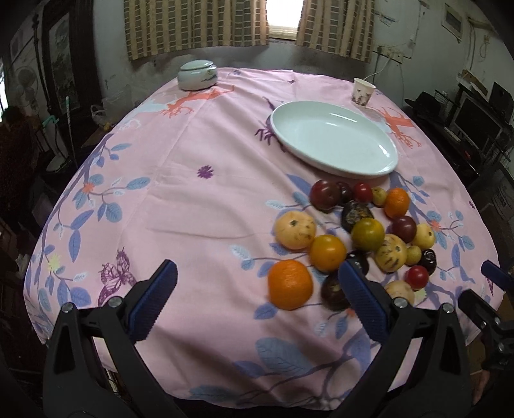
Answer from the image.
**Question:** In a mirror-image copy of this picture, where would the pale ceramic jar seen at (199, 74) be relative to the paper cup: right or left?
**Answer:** right

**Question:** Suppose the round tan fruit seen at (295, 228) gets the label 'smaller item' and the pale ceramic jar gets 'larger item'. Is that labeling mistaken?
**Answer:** no

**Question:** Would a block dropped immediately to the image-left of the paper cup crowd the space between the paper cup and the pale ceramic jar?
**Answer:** yes

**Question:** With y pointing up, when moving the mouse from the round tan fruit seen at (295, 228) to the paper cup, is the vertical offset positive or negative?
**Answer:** positive

